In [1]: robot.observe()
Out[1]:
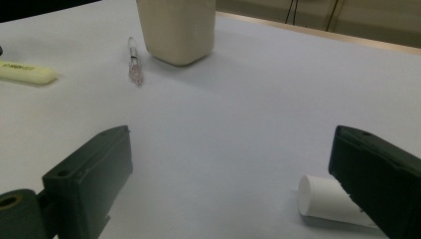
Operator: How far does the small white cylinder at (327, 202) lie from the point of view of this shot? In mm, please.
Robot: 126 millimeters.
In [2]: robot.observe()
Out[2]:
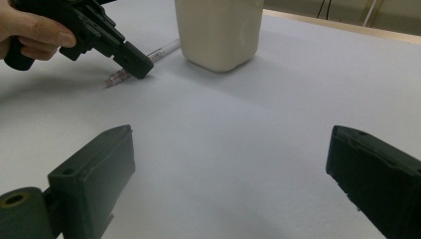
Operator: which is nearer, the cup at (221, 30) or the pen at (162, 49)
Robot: The cup.
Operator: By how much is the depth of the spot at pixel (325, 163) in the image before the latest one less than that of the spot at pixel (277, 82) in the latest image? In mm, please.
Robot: 72 millimeters.
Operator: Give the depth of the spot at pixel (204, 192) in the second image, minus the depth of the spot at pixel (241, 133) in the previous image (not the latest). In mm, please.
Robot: -49 millimeters.
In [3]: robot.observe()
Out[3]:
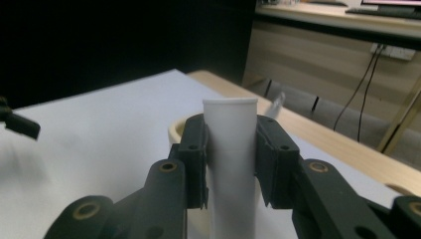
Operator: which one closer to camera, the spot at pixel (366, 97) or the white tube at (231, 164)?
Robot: The white tube at (231, 164).
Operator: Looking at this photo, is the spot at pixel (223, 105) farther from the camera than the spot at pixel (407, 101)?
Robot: No.
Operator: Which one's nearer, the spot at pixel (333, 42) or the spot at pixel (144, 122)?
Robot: The spot at pixel (144, 122).
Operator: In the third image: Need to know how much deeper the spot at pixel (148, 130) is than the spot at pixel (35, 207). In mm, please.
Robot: 127 millimeters.
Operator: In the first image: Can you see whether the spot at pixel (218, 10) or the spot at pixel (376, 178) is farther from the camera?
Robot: The spot at pixel (218, 10).
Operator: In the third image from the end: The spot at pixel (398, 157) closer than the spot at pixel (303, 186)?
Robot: Yes.
